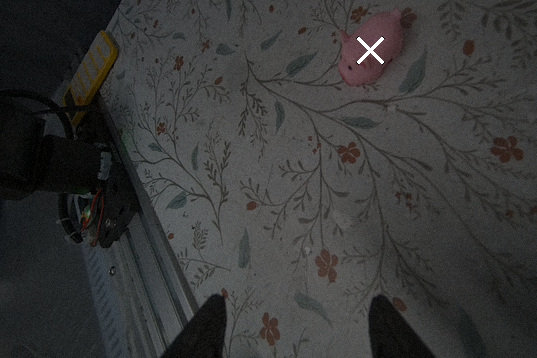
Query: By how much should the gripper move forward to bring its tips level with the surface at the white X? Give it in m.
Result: 0.114
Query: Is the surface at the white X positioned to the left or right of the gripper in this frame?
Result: right
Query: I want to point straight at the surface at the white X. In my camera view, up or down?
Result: up
